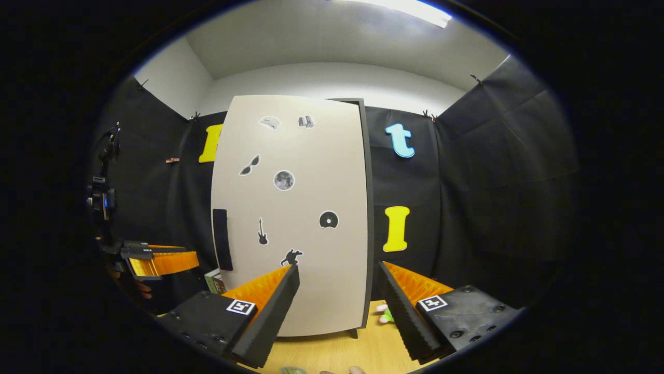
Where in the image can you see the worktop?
[363,348]

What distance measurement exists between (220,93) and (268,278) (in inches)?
59.78

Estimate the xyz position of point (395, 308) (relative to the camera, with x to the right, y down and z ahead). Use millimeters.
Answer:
(42, 91, 80)

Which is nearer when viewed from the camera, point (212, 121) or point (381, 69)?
point (212, 121)

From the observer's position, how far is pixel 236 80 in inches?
36.22

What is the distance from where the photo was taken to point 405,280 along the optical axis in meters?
0.102

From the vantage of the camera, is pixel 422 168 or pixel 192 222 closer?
pixel 192 222

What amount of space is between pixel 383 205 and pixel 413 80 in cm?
134.9

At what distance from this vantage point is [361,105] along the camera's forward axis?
0.409 m

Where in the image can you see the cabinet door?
(306, 208)

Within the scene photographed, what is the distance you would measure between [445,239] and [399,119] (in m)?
0.918

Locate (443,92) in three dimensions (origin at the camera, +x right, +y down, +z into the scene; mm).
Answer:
(1074, -1092, 1065)

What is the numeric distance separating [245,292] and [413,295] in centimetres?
11.7

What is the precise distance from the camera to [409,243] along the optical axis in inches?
33.08

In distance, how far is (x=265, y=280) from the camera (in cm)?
11.0

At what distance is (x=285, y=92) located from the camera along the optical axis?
36.95 inches

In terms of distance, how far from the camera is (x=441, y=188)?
890 millimetres

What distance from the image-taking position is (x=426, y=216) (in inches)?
34.04
